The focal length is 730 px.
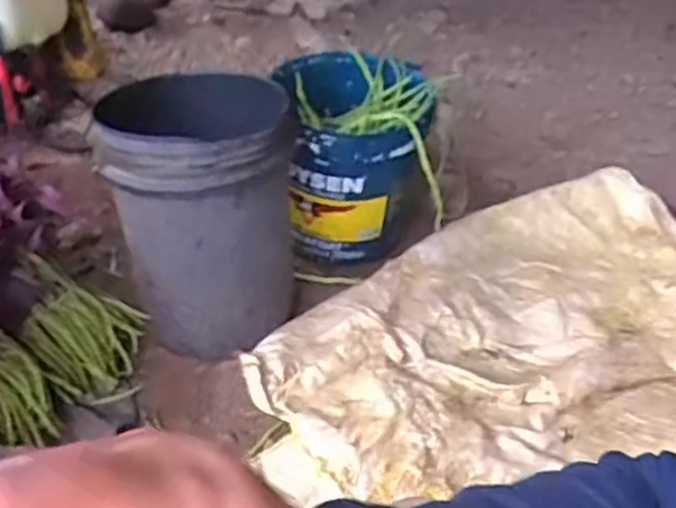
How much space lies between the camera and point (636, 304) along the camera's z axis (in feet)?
4.513

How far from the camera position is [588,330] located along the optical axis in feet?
4.240

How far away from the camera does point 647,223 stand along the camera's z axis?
5.066 ft

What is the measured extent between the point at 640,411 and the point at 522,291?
12.82 inches

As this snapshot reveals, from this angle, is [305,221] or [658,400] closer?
[658,400]

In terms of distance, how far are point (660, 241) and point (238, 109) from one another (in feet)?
3.085

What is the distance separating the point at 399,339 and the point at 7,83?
1.181 meters

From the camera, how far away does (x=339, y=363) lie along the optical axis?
1144 millimetres

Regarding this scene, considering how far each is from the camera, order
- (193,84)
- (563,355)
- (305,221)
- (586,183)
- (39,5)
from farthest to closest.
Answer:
(39,5)
(586,183)
(305,221)
(563,355)
(193,84)

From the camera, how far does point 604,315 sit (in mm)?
1338

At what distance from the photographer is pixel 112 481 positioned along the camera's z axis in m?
0.125

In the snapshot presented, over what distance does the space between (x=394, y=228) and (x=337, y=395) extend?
428mm

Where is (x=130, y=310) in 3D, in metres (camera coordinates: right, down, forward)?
(-0.336, 0.092, 1.182)

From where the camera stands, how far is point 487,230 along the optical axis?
147.0 centimetres

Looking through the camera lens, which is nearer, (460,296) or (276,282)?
(276,282)

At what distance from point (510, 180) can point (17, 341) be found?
1220 mm

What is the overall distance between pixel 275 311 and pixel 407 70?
0.564 metres

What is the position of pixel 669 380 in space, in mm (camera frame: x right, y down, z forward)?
(547, 208, 1185)

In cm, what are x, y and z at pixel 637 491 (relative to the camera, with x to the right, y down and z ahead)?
(12.5, 9.9, 30.0)

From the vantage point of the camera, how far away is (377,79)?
142.6 cm

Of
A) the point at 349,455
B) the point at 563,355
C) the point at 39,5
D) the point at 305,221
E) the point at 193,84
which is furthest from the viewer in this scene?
the point at 39,5

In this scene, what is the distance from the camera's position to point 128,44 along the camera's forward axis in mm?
2337

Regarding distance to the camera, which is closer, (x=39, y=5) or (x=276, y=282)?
(x=276, y=282)
